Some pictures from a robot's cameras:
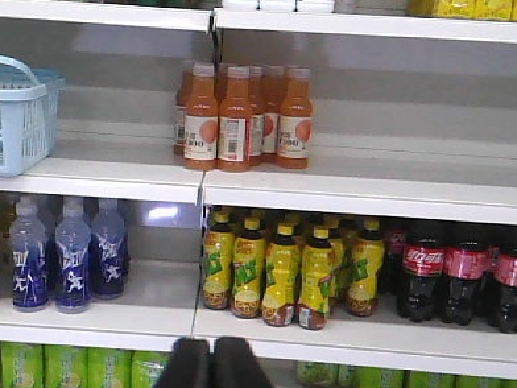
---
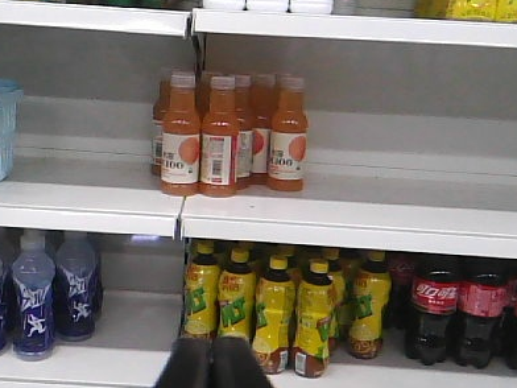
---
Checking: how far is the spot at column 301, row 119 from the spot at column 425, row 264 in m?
0.34
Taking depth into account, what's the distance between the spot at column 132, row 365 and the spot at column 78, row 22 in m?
0.58
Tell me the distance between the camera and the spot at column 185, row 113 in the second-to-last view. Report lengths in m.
1.24
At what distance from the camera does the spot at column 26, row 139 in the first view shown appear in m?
1.11
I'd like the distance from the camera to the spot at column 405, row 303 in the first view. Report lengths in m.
1.36
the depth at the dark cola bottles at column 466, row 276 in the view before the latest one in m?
1.33
